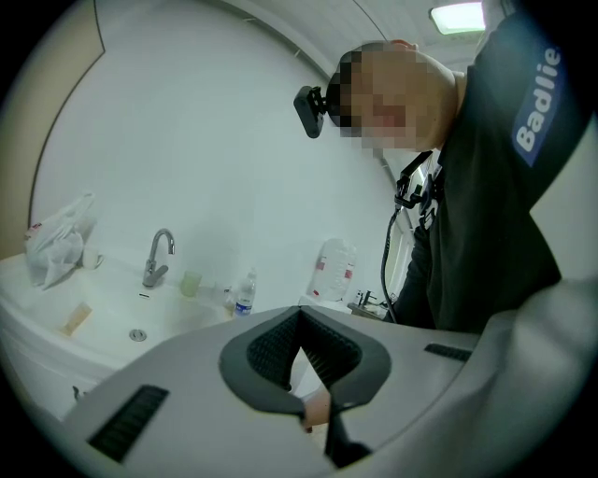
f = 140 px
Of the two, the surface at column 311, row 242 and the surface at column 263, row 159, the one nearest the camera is the surface at column 263, row 159.
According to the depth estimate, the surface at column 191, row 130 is 47.1 cm from the camera.
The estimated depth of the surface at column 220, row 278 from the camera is 65.3 cm.
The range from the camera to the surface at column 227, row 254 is 66.8 cm.
